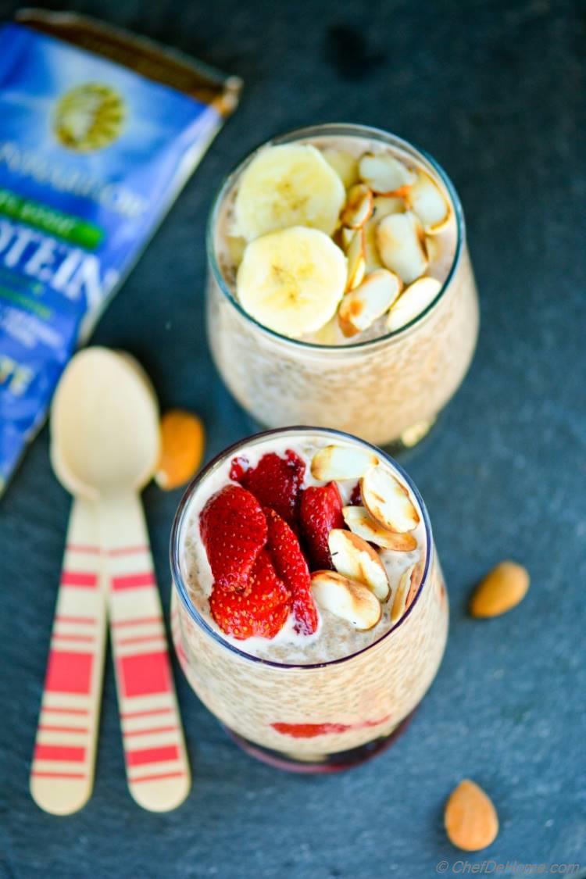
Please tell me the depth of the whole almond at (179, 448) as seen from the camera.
Approximately 55.2 cm.
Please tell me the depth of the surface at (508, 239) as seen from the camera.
Approximately 57.8 cm.
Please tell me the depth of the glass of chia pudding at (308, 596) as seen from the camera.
Approximately 42.6 cm.
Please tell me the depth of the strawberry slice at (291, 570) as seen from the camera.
Approximately 42.8 cm.
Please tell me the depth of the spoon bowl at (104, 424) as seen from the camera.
Approximately 54.8 cm.
